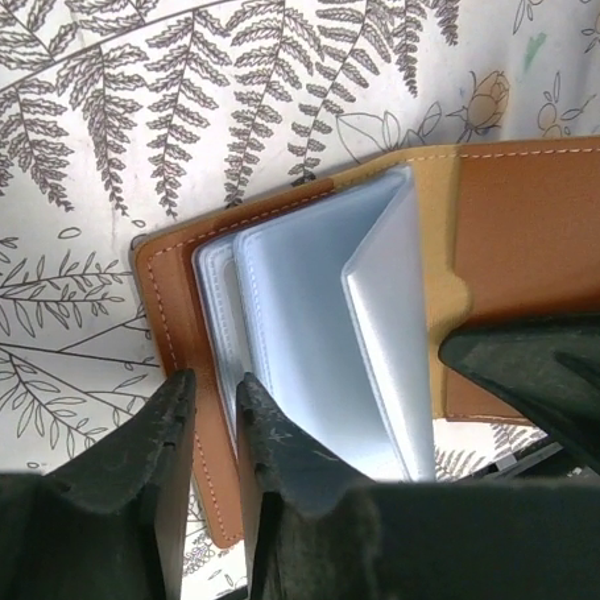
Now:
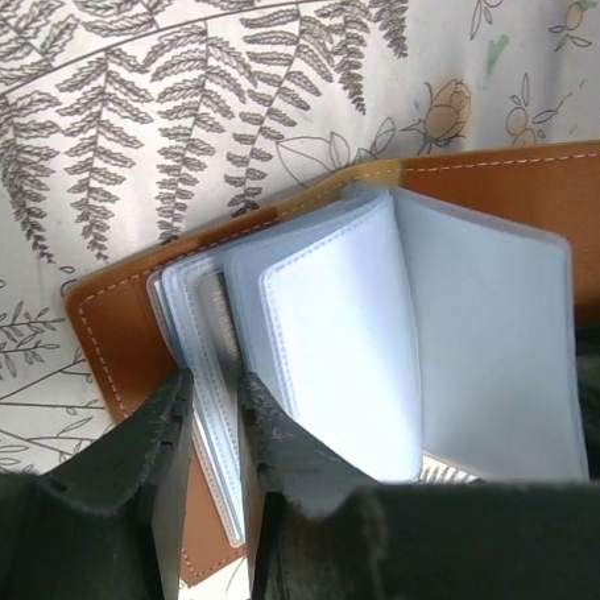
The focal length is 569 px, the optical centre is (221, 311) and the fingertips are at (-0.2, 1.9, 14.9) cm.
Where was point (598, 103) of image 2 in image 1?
out of view
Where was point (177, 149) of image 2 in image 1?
[248, 114]
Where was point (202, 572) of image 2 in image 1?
[233, 537]
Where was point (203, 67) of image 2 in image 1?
[278, 37]
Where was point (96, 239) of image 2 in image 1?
[168, 195]
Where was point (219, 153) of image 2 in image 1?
[285, 122]
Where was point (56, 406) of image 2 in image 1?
[115, 361]
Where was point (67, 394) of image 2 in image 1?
[127, 349]
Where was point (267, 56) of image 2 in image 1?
[335, 31]
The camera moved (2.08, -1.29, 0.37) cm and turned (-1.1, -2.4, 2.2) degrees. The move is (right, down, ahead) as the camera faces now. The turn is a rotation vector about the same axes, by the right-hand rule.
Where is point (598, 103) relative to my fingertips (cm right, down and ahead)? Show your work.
Same point in image 1: out of view, so can't triangulate
Depth ≈ 19.9 cm
Right of the camera ≈ 13.4 cm
Down from the camera ≈ -7.4 cm
Offset = (right, down, depth) - fingertips = (13.4, -7.4, 19.9) - (-0.2, 1.9, 14.9) = (13.6, -9.3, 5.0) cm
Would closing now pinch that exact spot? no
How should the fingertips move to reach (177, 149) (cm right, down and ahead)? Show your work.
Same point in image 1: (248, 114)
Lens distortion: small
Without the rotation = (248, 114) rotated by (1.1, 2.4, -2.2) degrees = (264, 100)
Disparity in x = 264 - 177 = 87 px
Pixels from centre = 264 - 221 = 43 px
Depth = (focal length × move right - pixels from centre × move ahead) / disparity = (569 × 2.08 - 43 × 0.37) / 87 = (1183.52 - 15.91) / 87 = 1167.61 / 87 = 13.4 cm
Right of the camera = (x - centre x) × depth / focal length = (177 - 221) × 13.4 / 569 = -1.0 cm
Down from the camera = (y - centre y) × depth / focal length = (149 - 311) × 13.4 / 569 = -3.8 cm
Offset = (right, down, depth) - fingertips = (-1.0, -3.8, 13.4) - (-0.2, 1.9, 14.9) = (-0.8, -5.7, -1.5) cm
Would closing now pinch that exact spot? no
